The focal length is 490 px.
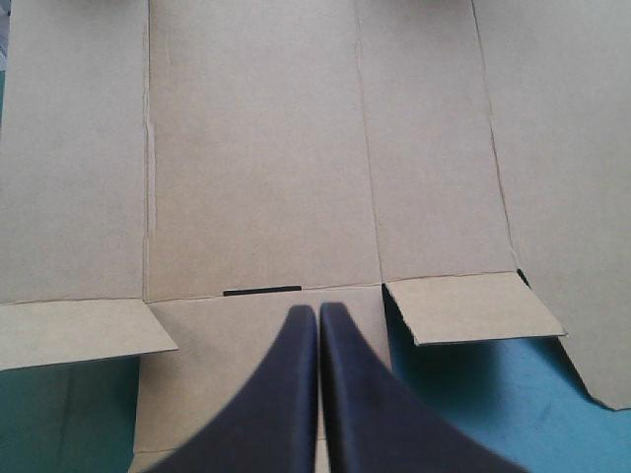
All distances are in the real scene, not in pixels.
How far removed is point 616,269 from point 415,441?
0.396 m

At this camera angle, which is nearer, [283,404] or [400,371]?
[283,404]

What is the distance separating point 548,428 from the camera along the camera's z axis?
0.318m

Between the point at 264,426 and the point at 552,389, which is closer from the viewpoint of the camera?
the point at 264,426

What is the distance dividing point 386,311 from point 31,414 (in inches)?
10.28

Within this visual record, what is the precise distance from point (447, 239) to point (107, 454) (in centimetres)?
29.4

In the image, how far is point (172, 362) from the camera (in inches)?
14.09

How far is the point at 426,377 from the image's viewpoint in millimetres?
343

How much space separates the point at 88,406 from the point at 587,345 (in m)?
0.351

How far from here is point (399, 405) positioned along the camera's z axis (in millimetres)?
74

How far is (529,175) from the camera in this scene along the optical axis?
43.8cm

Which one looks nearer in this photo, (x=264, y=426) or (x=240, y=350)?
(x=264, y=426)

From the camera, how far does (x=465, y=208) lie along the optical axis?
423 millimetres

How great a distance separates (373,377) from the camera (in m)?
0.083

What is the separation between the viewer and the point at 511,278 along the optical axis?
0.387 metres

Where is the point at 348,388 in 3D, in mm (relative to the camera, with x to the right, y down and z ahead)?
(6, 29, 80)

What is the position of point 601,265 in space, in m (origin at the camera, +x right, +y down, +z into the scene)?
(0.231, 0.043, 0.392)

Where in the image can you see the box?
[257,148]
